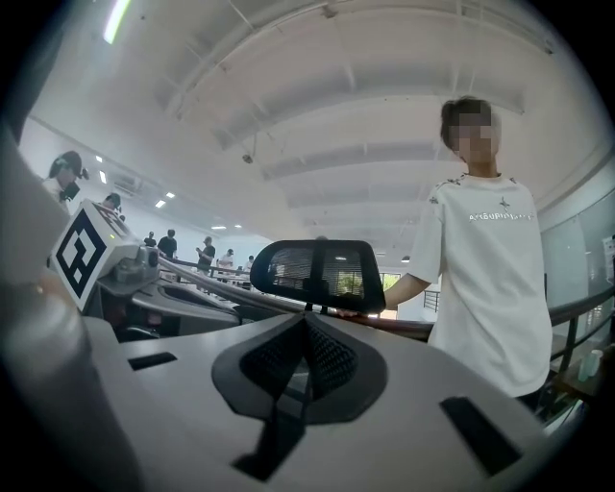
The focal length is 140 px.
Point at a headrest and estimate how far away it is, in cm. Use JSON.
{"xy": [316, 273], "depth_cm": 39.1}
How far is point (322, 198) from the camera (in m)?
4.515
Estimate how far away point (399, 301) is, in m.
0.440
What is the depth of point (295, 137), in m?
2.645
